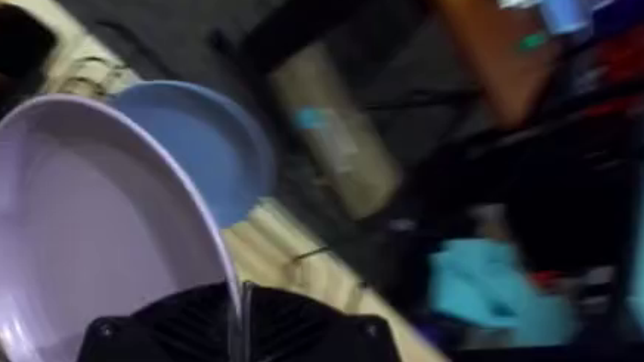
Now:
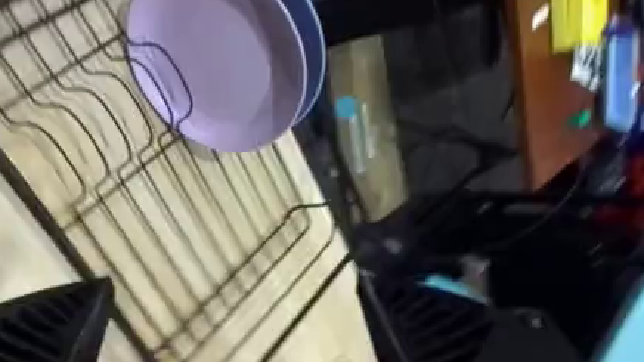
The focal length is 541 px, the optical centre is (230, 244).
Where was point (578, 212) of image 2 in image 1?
[566, 119]
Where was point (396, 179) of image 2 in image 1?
[382, 165]
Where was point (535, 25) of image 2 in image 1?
out of view
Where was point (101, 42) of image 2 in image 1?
hidden
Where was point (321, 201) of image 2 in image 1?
[313, 248]
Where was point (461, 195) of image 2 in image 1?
[451, 145]
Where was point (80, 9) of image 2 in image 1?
hidden
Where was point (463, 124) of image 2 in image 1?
[424, 83]
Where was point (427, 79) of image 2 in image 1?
[373, 56]
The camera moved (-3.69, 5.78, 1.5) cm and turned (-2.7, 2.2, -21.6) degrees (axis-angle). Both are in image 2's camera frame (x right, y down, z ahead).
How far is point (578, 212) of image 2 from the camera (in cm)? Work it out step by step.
Match in image 1: (566, 119)
Lens distortion: small
Without the rotation = (566, 119) rotated by (2.7, -2.2, 21.6) degrees = (567, 223)
Shift in x = 567 - 578 = -11 px
Pixels from centre = 567 - 230 = 337 px
Depth = (focal length * move right - pixels from centre * move ahead) / shift = (541 * (-3.69) - 337 * 1.5) / (-11) = (-1996.29 - 505.5) / (-11) = -2501.79 / (-11) = 227.4 cm
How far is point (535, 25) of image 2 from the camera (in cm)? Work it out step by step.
Match in image 1: out of view, so can't triangulate
Estimated depth ≈ 131.2 cm
